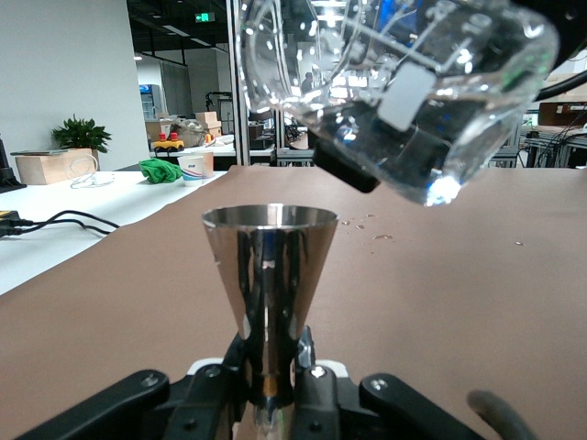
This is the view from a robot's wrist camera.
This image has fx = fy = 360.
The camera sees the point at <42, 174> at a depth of 114.0 cm.
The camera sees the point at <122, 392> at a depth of 10.5 cm.
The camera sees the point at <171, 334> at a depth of 34.5 cm.
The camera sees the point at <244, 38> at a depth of 17.0 cm.
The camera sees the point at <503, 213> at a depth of 70.5 cm.
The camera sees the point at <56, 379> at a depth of 28.9 cm.
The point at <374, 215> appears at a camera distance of 70.7 cm.
